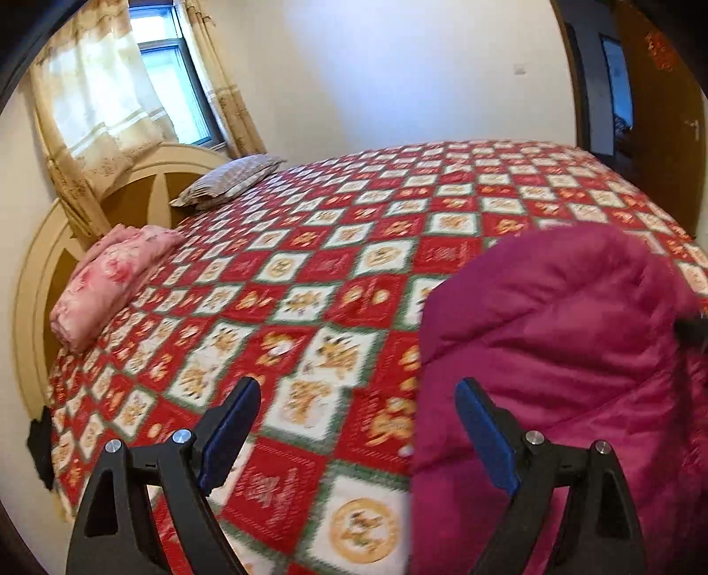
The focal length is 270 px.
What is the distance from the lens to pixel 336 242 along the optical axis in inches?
19.62

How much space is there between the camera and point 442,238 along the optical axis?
39.6cm

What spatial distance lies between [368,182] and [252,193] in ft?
2.133

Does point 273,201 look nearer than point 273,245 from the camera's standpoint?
No

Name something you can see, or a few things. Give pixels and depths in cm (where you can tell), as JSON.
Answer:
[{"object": "folded pink quilt", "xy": [111, 282]}, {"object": "magenta quilted jacket", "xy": [566, 354]}, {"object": "wooden headboard", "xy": [49, 247]}, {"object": "red patchwork bedspread", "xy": [336, 282], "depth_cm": 39.8}, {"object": "curtained window", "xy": [132, 83]}, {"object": "striped pillow", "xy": [230, 181], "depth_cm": 113.8}]

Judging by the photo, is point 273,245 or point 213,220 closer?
point 273,245

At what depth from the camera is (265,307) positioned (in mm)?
403

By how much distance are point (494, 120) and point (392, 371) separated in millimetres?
2114

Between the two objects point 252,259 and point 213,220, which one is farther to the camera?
point 213,220

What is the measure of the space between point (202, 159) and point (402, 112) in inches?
55.89

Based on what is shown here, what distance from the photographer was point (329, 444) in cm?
21.4

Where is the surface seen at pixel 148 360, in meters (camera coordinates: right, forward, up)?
(-0.365, 0.367, -0.097)

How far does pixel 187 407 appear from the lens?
0.279 meters

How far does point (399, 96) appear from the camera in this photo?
154.5 cm

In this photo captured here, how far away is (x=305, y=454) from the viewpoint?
0.692 feet

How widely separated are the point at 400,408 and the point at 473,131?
82.85 inches

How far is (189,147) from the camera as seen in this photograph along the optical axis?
117.2 centimetres

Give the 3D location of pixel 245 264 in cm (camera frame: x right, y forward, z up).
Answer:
(-22.6, 52.1, 8.2)
